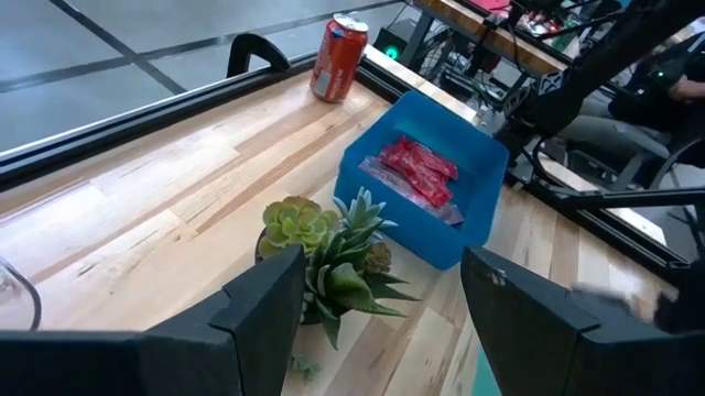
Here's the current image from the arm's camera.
- I need to line up with the small green plant at <300, 224>. How far sideways in inches?
= 2.2 to the left
- Estimate the distance from the camera to the small green plant at <300, 224>. [inches] Leave out the unit.
= 11.5
